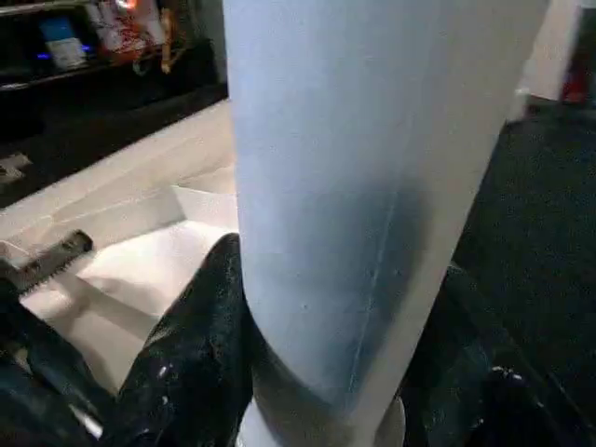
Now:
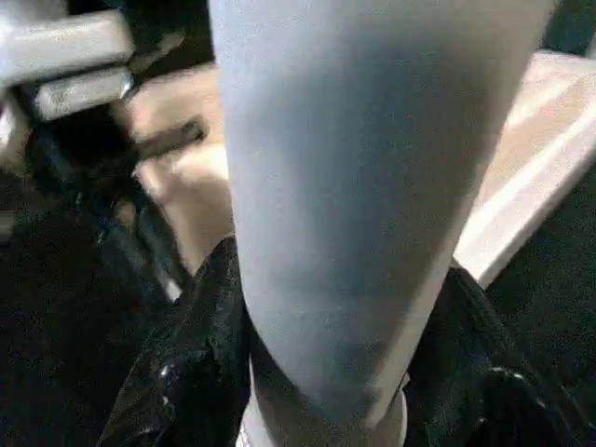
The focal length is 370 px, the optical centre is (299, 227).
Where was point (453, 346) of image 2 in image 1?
on the gripper
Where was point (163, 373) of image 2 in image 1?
on the gripper
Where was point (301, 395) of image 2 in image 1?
moved
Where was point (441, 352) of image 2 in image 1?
on the gripper
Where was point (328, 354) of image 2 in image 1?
moved
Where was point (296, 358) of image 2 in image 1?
moved
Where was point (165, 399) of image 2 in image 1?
on the gripper
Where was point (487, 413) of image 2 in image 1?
on the gripper
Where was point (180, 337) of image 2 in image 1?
on the gripper
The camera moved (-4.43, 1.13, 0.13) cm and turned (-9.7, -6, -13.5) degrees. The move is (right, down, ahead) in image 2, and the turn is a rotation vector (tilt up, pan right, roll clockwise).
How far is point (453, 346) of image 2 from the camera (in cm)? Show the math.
Same point in image 1: it moves with the camera, so can't triangulate
Depth by eye ≈ 6.7 cm
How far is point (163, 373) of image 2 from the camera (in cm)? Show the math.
Same point in image 1: it moves with the camera, so can't triangulate
Depth by eye ≈ 5.2 cm
